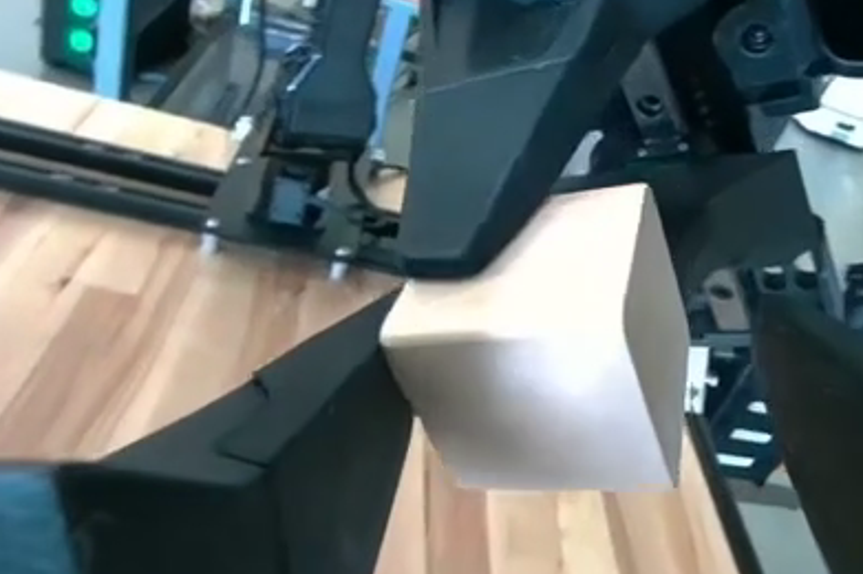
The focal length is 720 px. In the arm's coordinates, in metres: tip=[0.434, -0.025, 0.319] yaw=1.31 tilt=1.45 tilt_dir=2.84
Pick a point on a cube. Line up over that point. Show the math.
Cube: at (544, 341)
Going straight down, the gripper lands at: (603, 327)
Error right in the picture ≈ -0.012 m
Error up in the picture ≈ -0.020 m
Picture right, in the arm's axes = (cos(yaw), sin(yaw)) = (cos(1.31), sin(1.31)) = (0.258, 0.966)
Picture up, in the arm's axes = (-sin(yaw), cos(yaw)) = (-0.966, 0.258)
Move = error right × picture right + error up × picture up = -0.012 × (0.258, 0.966) + (-0.020) × (-0.966, 0.258) = (0.016, -0.017) m
Target = tip + move = (0.434, -0.025) + (0.016, -0.017) = (0.450, -0.042) m
Distance to move = √(0.016² + (-0.017)²) = 0.023 m
Lined up before the move (within 0.02 m)? 0.023 ≥ 0.02, so no
